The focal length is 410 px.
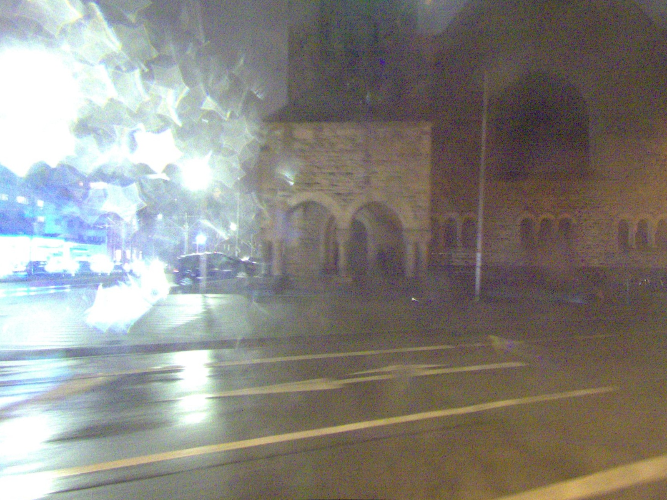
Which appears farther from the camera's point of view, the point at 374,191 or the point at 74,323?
the point at 374,191

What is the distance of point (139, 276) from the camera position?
1646cm

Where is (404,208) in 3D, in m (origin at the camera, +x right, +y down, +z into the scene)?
(2.88, -1.59, 16.51)

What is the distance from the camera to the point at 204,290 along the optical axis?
48.3ft

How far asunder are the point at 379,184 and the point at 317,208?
20.5ft

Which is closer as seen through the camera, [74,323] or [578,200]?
[74,323]

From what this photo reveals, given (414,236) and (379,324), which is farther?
(414,236)

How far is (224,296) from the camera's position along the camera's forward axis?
13.4m

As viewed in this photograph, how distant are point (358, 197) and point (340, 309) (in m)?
6.67

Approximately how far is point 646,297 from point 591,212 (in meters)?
7.57

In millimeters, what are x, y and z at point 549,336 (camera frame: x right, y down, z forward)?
(4460, 1710, 8310)

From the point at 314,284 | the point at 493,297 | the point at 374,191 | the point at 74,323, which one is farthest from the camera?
the point at 374,191

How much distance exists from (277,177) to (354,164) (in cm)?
322

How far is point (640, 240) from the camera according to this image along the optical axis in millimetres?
22572

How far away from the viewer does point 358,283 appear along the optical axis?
1545 cm

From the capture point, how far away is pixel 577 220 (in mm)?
22678

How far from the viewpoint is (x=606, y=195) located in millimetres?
22514

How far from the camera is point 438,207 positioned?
23331 mm

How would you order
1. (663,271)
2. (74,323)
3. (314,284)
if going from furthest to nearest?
(663,271) > (314,284) > (74,323)

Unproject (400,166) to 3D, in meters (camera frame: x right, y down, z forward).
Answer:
(2.72, -3.22, 16.48)

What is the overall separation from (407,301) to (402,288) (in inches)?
91.3

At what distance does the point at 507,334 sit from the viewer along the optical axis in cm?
855

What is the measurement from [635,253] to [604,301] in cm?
1161
